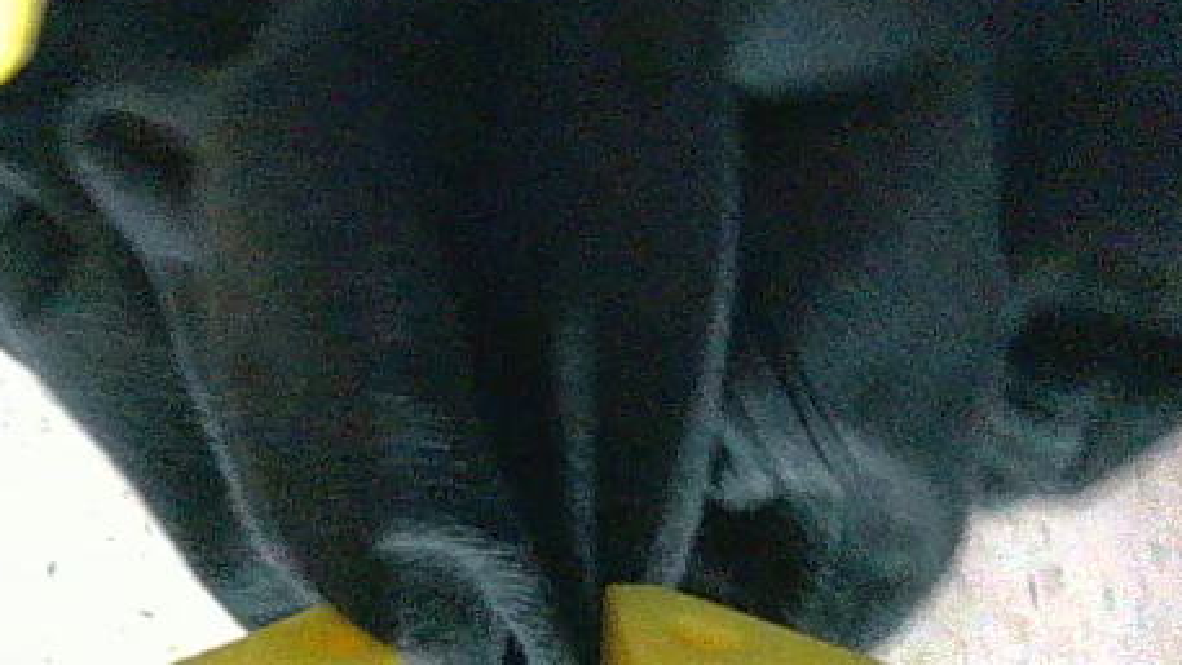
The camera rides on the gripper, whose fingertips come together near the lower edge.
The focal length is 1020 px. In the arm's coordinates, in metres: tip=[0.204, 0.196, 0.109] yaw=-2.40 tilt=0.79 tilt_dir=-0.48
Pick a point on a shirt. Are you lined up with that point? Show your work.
Shirt: pixel (497, 640)
Going straight down, the gripper lands at: (515, 637)
Gap right in the image ≈ 0.003 m
Gap up in the image ≈ 0.000 m
Image right, in the arm's axes = (cos(yaw), sin(yaw)) = (cos(-2.40), sin(-2.40)) = (-0.737, -0.675)
Image up, in the arm's axes = (-sin(yaw), cos(yaw)) = (0.675, -0.737)
Move = gap right · image right + gap up · image up = 0.003 · (-0.737, -0.675) + 0.000 · (0.675, -0.737) = (-0.002, -0.002) m
New position = tip + move = (0.204, 0.196) + (-0.002, -0.002) = (0.202, 0.194) m
Length of the move = √((-0.002)² + (-0.002)²) = 0.003 m
Lined up (within 0.02 m)? 0.003 < 0.02, so yes
